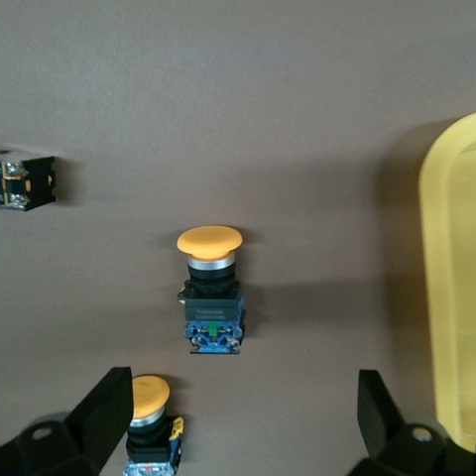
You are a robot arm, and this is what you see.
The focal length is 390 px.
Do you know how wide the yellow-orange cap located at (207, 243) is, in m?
0.037
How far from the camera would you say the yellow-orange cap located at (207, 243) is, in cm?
22.3
